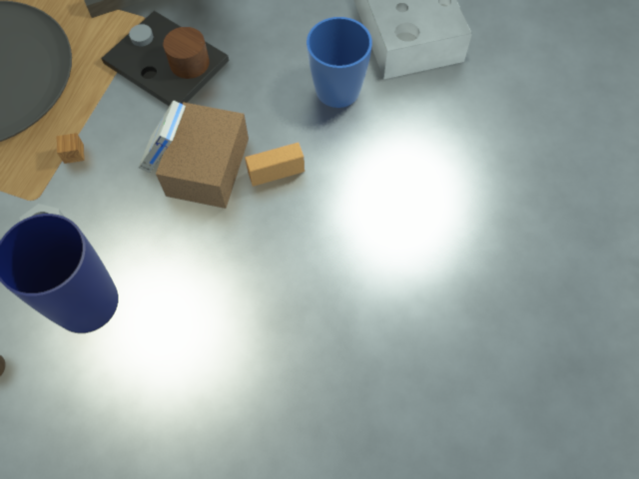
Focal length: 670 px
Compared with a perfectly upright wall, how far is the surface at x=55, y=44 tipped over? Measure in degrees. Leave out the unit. 69
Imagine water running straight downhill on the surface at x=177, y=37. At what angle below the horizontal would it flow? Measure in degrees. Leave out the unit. 0
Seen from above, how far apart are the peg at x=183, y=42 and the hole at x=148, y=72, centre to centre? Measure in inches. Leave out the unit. 1.8
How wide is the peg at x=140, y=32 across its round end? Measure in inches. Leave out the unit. 1.0
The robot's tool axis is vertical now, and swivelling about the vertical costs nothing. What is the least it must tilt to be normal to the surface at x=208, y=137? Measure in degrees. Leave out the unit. 0
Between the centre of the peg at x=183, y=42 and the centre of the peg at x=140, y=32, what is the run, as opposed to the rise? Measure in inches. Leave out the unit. 2.7
